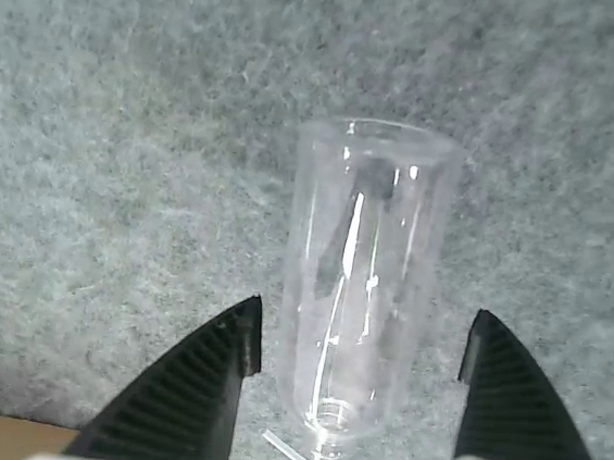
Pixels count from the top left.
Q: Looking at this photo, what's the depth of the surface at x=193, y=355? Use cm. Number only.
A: 10.8
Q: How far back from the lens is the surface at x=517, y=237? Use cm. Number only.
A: 15.4
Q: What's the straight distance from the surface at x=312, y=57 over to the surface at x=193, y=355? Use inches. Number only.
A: 3.9
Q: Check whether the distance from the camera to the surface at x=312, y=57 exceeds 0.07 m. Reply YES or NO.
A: YES
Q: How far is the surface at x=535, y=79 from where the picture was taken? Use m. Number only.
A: 0.142
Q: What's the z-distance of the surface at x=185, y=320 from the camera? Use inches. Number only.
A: 7.6
